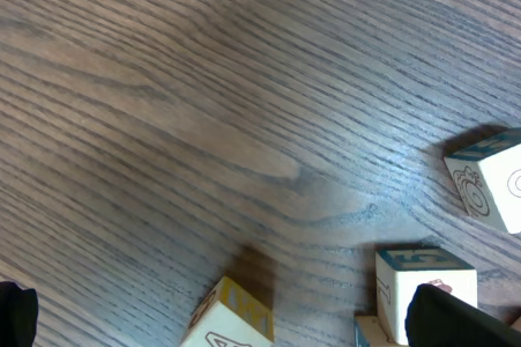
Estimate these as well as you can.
<question>In which direction and by how much should the end effector translate sideways to align with the cube at (512, 172)?</question>
<answer>11.3 cm to the right</answer>
<question>how far is the cube at (512, 172) off the gripper line vertically in the hand cam</question>
<answer>1.2 cm up</answer>
<question>How far ahead of the fingertips, in the direction they point, is the cube at (512, 172)?</question>
<answer>5.3 cm</answer>
